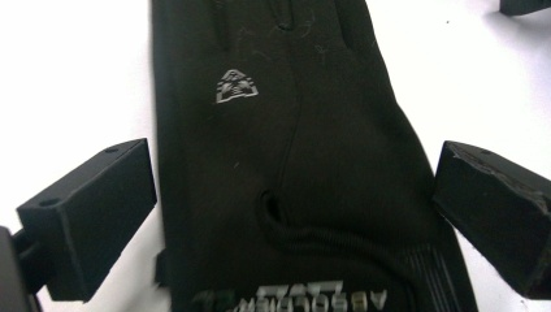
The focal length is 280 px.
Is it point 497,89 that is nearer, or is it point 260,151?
point 260,151

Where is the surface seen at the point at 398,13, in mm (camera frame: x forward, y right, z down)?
(170, 74, -86)

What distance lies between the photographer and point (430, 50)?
16.5cm

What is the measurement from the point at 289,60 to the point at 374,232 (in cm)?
6.6

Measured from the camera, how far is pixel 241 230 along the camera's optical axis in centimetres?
7.5

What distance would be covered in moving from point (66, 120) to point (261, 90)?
93mm

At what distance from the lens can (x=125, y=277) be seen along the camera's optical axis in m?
0.106

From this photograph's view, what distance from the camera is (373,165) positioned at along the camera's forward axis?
84mm

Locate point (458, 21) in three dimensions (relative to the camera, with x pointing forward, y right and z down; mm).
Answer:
(175, 114, -85)

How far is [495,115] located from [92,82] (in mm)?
211

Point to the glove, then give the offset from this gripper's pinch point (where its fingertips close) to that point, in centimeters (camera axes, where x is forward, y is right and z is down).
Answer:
[293,130], offset (-2.0, 0.1, -0.3)

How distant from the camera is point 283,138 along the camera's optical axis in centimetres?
8.7

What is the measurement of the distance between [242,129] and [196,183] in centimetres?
2.2

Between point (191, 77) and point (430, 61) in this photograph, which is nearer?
point (191, 77)

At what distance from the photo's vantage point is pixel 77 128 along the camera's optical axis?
12.3cm

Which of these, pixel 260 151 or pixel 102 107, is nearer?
pixel 260 151

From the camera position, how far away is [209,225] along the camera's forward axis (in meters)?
0.075

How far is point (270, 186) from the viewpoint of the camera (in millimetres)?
80
